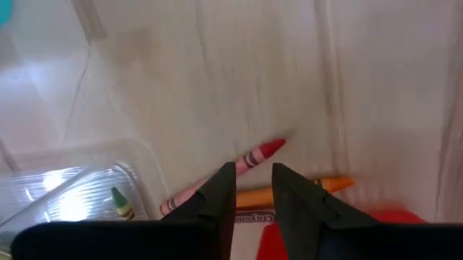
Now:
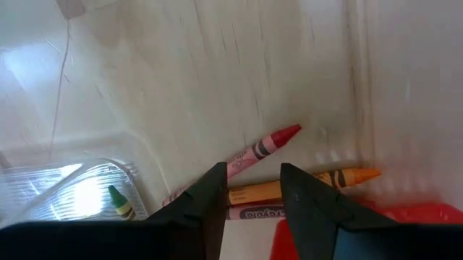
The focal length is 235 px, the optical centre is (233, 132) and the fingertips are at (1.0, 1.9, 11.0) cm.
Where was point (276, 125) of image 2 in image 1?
[264, 138]
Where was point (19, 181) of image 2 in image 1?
[25, 183]
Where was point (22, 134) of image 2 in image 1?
[34, 140]
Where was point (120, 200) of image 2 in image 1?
[121, 201]
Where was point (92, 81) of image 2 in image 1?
[105, 94]
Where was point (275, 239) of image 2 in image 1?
[261, 241]
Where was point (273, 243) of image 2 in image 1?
[259, 245]
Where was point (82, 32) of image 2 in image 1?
[101, 54]
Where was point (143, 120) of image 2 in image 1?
[148, 129]
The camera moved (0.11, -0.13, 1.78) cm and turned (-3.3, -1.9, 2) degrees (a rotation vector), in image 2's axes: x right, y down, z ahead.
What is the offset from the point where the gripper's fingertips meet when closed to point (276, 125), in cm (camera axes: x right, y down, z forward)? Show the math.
In image 1: (264, 138)
Lens distortion: small
With the camera's turn undone = (264, 138) rotated by (3.3, 1.9, -2) degrees = (272, 123)
Disparity in x = 272 - 276 = -4 px, too small to triangulate
Estimated depth ≈ 11.5 cm
Right of the camera = (x - centre x) * depth / focal length = (276 - 233) * 11.5 / 235 = 2.1 cm
Down from the camera = (y - centre y) * depth / focal length = (125 - 132) * 11.5 / 235 = -0.3 cm
Offset = (right, down, depth) - fingertips = (2.1, -0.3, 11.5) - (1.0, 1.9, 11.0) = (1.1, -2.2, 0.5) cm
Is that point where the fingertips would close? no
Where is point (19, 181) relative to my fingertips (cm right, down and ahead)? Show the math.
In image 1: (25, 183)
Lens distortion: small
With the camera's turn undone = (25, 183) rotated by (3.3, 1.9, -2) degrees = (42, 175)
Disparity in x = 42 - 19 = 23 px
Pixels from centre = 42 - 233 = -191 px
Depth = (focal length * move right - pixels from centre * move ahead) / disparity = (235 * 0.11 - (-191) * 1.78) / 23 = (25.85 - (-339.98)) / 23 = 365.83 / 23 = 15.9 cm
Right of the camera ≈ -14.7 cm
Down from the camera ≈ 3.4 cm
Offset = (right, down, depth) - fingertips = (-14.7, 3.4, 15.9) - (1.0, 1.9, 11.0) = (-15.7, 1.5, 4.9) cm
Is that point where the fingertips would close? no
